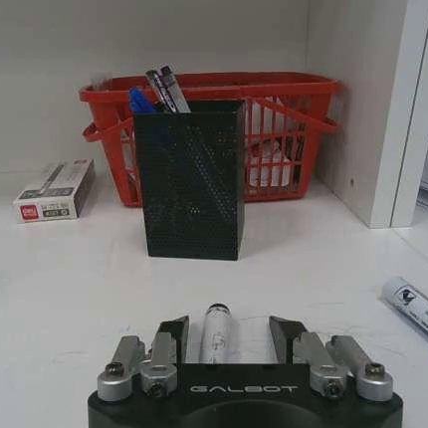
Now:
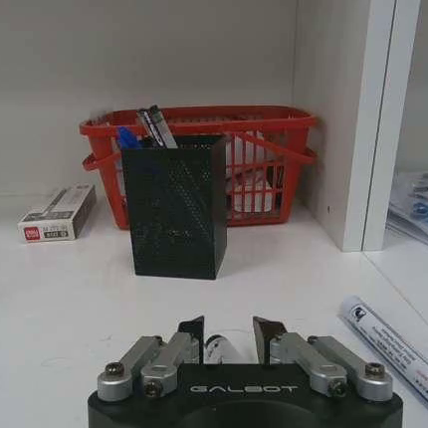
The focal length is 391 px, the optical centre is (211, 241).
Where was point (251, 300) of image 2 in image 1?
[278, 282]
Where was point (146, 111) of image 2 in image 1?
[157, 74]
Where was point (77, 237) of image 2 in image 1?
[78, 216]
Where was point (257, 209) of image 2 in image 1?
[274, 183]
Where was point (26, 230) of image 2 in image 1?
[23, 208]
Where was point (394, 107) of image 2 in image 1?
out of view
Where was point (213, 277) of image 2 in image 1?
[235, 257]
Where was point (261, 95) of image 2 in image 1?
[272, 60]
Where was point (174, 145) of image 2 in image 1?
[188, 112]
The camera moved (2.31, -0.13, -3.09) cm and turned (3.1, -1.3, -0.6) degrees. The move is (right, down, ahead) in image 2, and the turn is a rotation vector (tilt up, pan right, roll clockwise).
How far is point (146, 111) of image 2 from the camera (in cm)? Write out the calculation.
Same point in image 1: (157, 74)
Lens distortion: small
Without the rotation = (157, 74) rotated by (-3.1, 1.3, 0.6) degrees = (169, 98)
Shift in x = 169 − 146 = 23 px
Pixels from centre = 169 − 211 = -42 px
Depth = (focal length × move right − pixels from centre × move ahead) / shift = (391 × 2.31 − (-42) × (-3.09)) / 23 = (903.21 − 129.78) / 23 = 773.43 / 23 = 33.6 cm
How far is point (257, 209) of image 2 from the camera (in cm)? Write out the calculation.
Same point in image 1: (274, 183)
Lens distortion: small
Without the rotation = (274, 183) rotated by (-3.1, 1.3, 0.6) degrees = (283, 205)
Shift in x = 283 − 257 = 26 px
Pixels from centre = 283 − 211 = 72 px
Depth = (focal length × move right − pixels from centre × move ahead) / shift = (391 × 2.31 − 72 × (-3.09)) / 26 = (903.21 − (-222.48)) / 26 = 1125.69 / 26 = 43.3 cm
